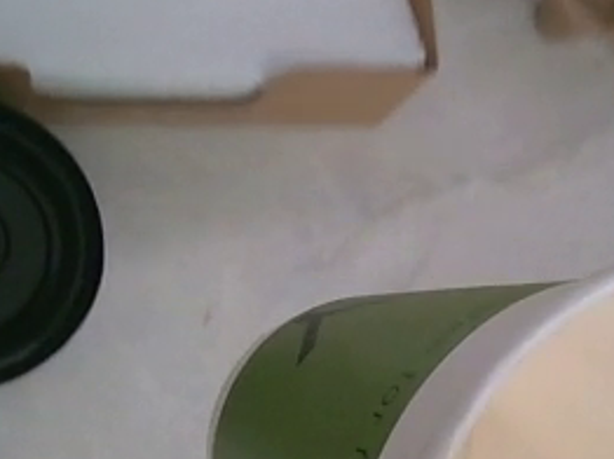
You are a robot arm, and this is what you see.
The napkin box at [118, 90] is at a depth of 327 mm.
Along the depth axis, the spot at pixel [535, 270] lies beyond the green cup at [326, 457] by 281 mm.
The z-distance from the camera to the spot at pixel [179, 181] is 364 mm.
